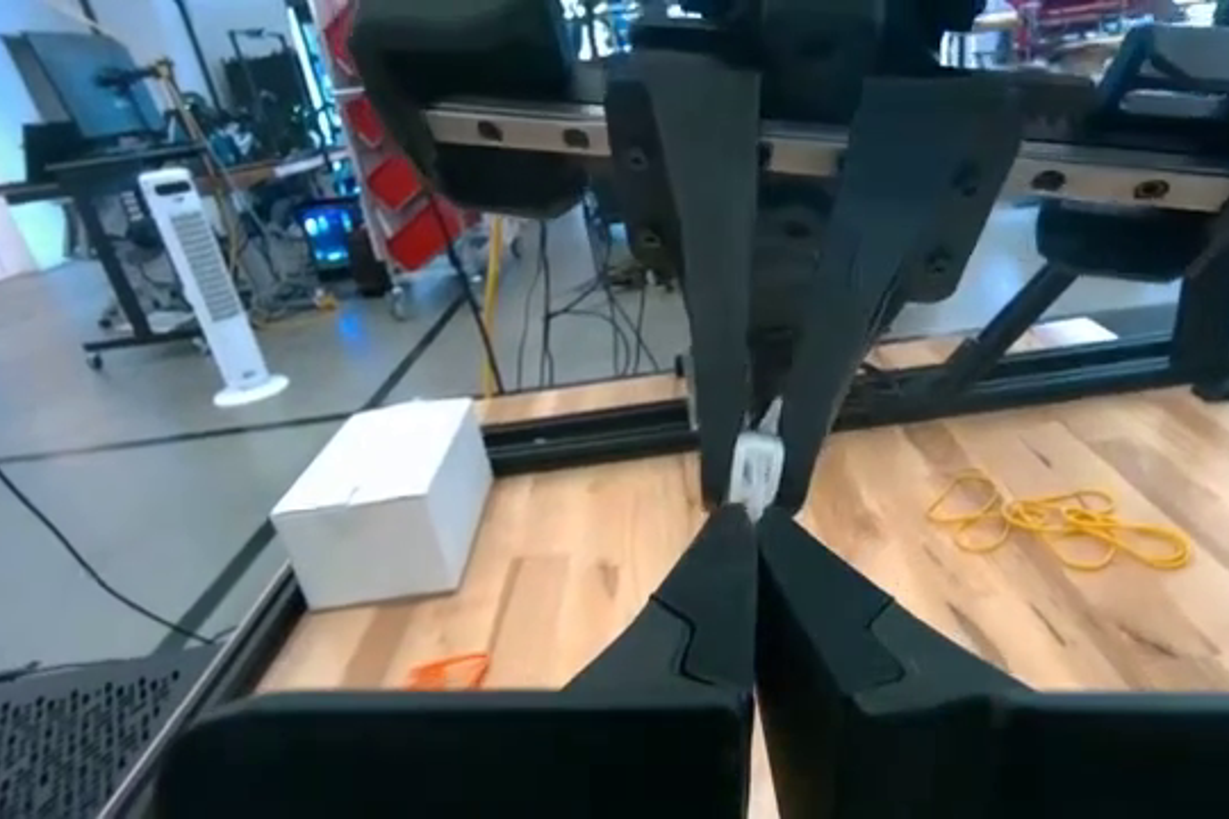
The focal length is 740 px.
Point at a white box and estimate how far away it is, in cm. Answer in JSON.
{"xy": [374, 519], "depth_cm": 47.1}
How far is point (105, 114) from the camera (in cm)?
327.3
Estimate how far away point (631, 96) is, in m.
0.138
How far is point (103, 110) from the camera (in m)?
3.275
